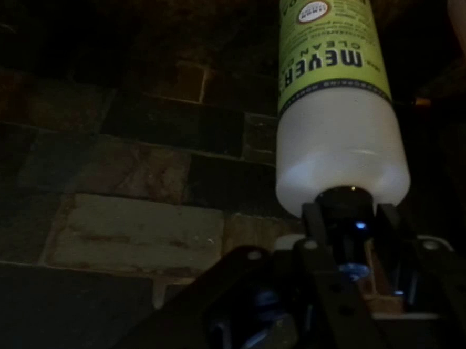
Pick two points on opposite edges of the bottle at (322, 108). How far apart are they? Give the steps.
True span ≈ 5.6 cm
Opposite edges: (278, 108), (392, 108)
Apparent span = 392 − 278 = 114 px
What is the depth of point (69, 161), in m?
0.252
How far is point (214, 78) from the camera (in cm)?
32.4
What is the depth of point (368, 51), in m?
0.196
